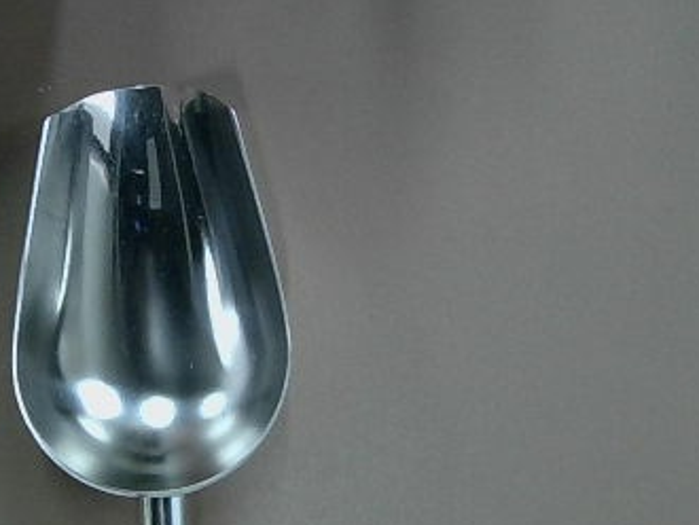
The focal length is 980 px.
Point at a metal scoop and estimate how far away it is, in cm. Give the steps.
Pixel: (149, 350)
Opposite edges: (30, 428), (267, 428)
Size in pixels = 267 - 30 = 237 px
True size ≈ 8.2 cm
Depth = focal length * true size / size in pixels = 980 * 8.2 / 237 = 33.9 cm
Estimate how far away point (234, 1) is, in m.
0.365
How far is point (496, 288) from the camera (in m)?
0.372
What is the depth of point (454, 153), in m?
0.367
